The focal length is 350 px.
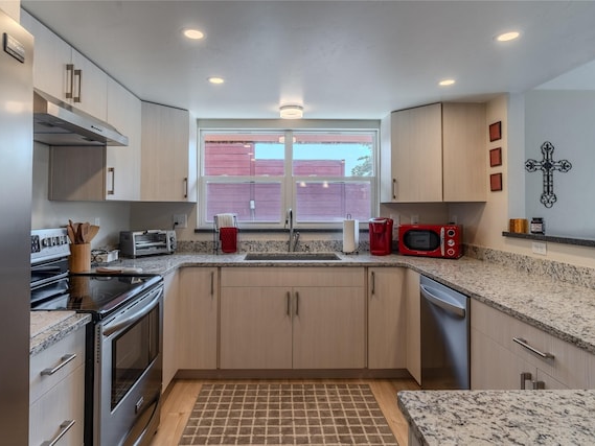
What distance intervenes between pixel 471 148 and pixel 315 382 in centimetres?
217

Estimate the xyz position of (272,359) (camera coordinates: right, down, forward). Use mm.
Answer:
(-185, 1002, 2577)

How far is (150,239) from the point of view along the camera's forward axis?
286 cm

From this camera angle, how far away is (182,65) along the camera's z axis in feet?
6.78

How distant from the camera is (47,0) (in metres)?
1.44

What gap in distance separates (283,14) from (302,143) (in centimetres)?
186

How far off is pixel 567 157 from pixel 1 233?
3.54 m

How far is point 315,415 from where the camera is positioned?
216 cm

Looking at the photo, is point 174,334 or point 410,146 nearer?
point 174,334

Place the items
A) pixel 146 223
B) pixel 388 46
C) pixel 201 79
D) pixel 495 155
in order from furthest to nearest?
pixel 146 223
pixel 495 155
pixel 201 79
pixel 388 46

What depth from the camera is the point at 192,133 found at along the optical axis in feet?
10.0

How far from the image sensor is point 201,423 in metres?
2.06

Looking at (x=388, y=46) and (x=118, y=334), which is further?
(x=388, y=46)

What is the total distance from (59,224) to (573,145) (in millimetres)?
3830

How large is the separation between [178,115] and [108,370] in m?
2.13

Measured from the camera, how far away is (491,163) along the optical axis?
8.98 ft

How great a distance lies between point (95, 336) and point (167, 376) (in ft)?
3.81

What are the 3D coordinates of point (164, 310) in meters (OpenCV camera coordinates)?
(-0.85, 0.56, 2.25)

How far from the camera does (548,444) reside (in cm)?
54

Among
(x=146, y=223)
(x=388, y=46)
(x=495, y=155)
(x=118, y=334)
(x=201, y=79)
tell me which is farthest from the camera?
(x=146, y=223)

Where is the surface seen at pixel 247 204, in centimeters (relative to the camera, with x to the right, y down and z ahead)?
(-48, -18, 337)

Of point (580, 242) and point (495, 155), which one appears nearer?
point (580, 242)

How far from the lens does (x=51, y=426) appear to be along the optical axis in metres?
1.10
